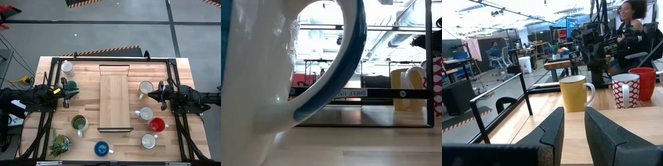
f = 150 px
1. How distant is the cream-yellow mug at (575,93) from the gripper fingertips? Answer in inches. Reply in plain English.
15.2 inches.
